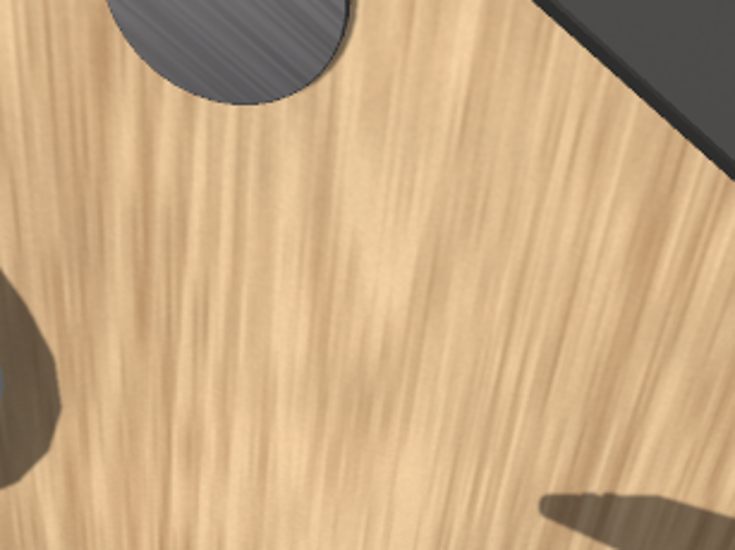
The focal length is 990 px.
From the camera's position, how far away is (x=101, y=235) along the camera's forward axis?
0.121 m

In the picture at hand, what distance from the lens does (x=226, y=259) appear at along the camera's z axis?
12.0 cm

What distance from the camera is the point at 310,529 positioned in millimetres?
143

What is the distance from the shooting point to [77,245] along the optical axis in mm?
123

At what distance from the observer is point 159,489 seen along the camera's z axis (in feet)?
0.468

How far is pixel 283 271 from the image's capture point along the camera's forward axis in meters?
0.120

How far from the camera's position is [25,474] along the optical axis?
0.476ft

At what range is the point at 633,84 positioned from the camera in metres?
0.093

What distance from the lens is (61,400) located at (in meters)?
0.136
